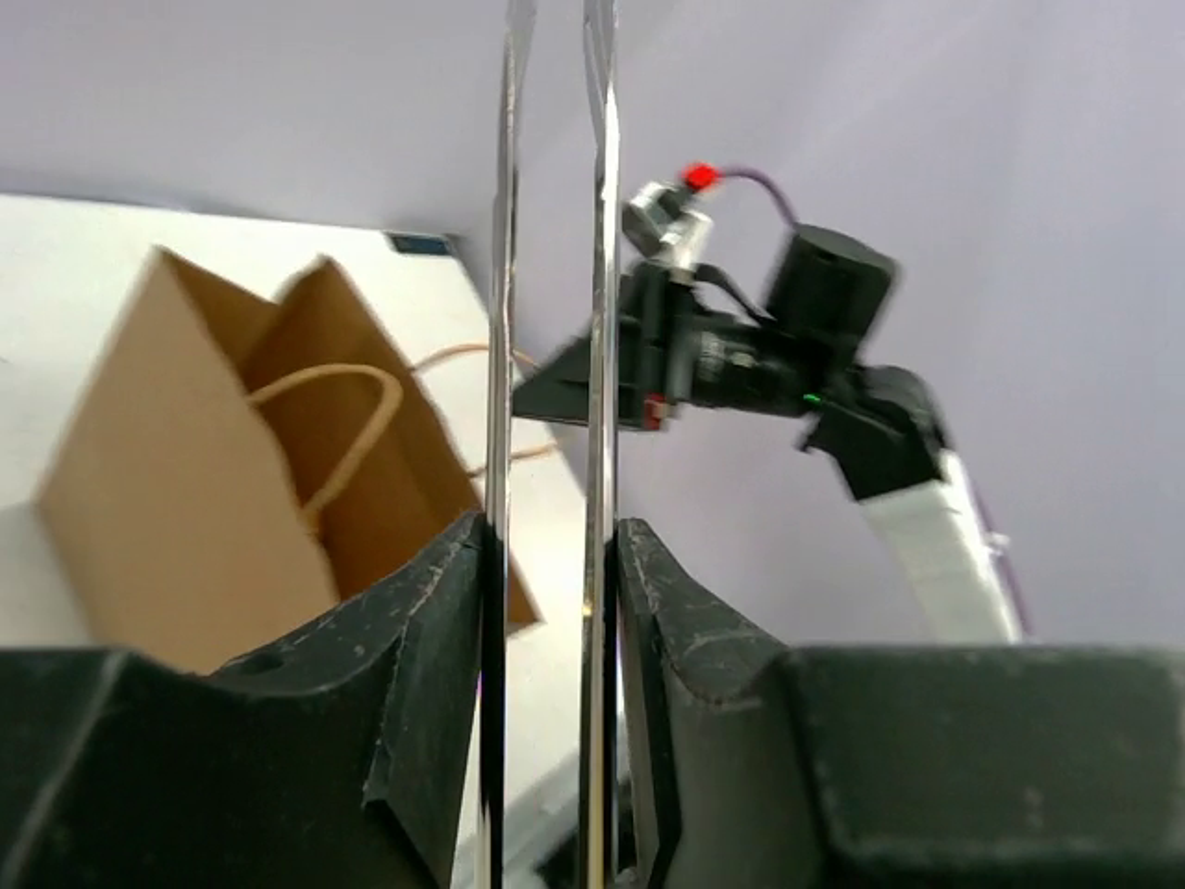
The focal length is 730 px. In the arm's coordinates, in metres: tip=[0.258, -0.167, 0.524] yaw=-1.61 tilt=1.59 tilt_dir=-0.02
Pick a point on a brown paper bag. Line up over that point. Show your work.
Brown paper bag: pixel (178, 486)
Where the gripper would land: (12, 888)
Error right in the image ~ -0.036 m, ignoring height (the point only appears right of the landing spot because of the viewpoint)
Error up in the image ~ 0.168 m
Image right, in the arm's axes = (cos(yaw), sin(yaw)) = (cos(-1.61), sin(-1.61)) = (-0.039, -0.999)
Image up, in the arm's axes = (-sin(yaw), cos(yaw)) = (0.999, -0.039)
Move = error right * image right + error up * image up = -0.036 * (-0.039, -0.999) + 0.168 * (0.999, -0.039) = (0.169, 0.029) m
New position = tip + move = (0.258, -0.167) + (0.169, 0.029) = (0.427, -0.138) m
Distance to move = sqrt(0.169**2 + 0.029**2) = 0.171 m
Lined up before moving (within 0.02 m)? 0.171 >= 0.02, so no
